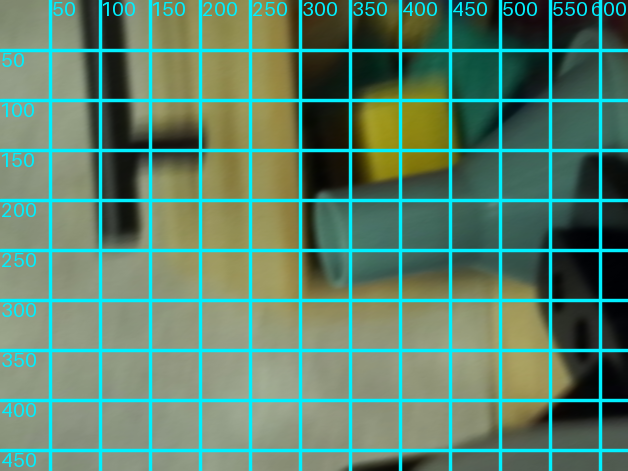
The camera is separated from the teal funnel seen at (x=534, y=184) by 15.8 cm.
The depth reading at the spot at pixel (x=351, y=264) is 16.7 cm.
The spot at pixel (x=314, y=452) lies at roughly 37.9 cm from the camera.
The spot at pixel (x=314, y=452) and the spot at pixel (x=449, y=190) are 23.5 cm apart.
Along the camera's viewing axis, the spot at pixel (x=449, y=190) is 16.3 cm out.
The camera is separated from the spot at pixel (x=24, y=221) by 33.5 cm.
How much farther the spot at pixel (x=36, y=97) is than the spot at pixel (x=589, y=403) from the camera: 22.1 cm.
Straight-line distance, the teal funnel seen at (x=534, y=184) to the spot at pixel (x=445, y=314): 24.2 cm.
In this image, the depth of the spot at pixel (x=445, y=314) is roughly 39.6 cm.
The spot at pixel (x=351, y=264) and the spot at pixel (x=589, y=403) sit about 6.1 cm from each other.
